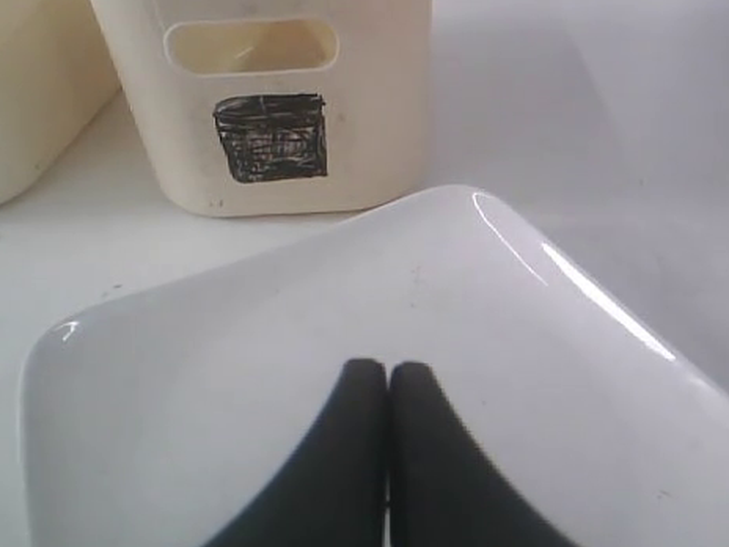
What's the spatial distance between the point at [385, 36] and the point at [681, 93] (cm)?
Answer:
26.8 cm.
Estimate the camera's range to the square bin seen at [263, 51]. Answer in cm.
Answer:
57.0 cm.
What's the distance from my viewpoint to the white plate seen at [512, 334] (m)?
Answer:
0.345 m.
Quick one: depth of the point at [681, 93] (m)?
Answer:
0.508 m.
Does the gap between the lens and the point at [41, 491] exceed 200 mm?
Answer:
Yes.
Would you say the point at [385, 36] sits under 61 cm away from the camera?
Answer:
Yes.
